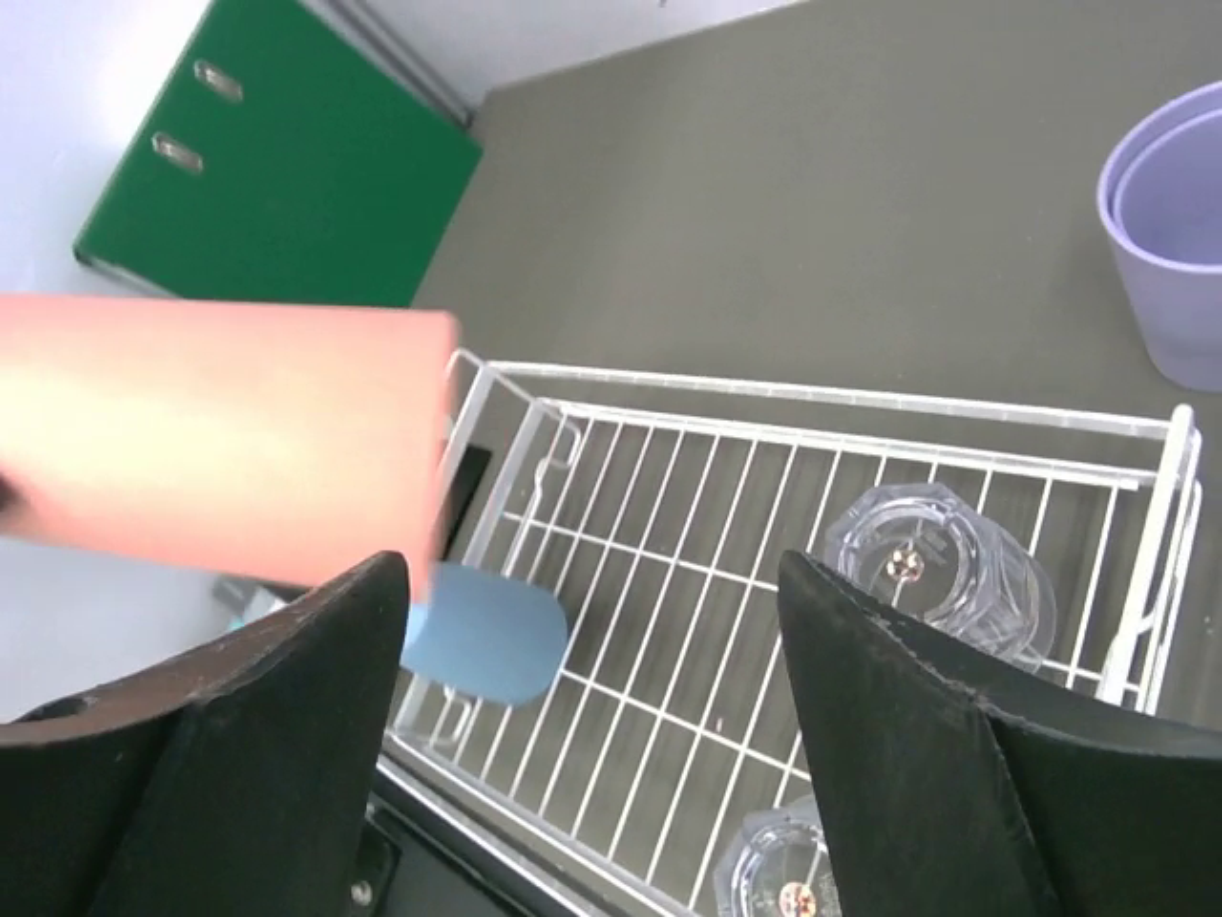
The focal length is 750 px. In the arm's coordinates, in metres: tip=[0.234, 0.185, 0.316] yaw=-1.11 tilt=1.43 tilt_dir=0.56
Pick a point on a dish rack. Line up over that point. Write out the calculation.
Dish rack: at (646, 495)
Spot straight below the gripper: (944, 763)
Gap right in the picture ~ -0.160 m
Gap up in the picture ~ 0.193 m
Picture right, in the arm's axes = (cos(yaw), sin(yaw)) = (cos(-1.11), sin(-1.11)) = (0.445, -0.896)
Picture up, in the arm's axes = (-sin(yaw), cos(yaw)) = (0.896, 0.445)
Move = gap right * picture right + gap up * picture up = -0.160 * (0.445, -0.896) + 0.193 * (0.896, 0.445) = (0.102, 0.229) m
Target = tip + move = (0.234, 0.185) + (0.102, 0.229) = (0.336, 0.414) m
Distance to move = sqrt(0.102**2 + 0.229**2) = 0.251 m
Lined up to begin with (within 0.02 m)? 0.251 >= 0.02, so no
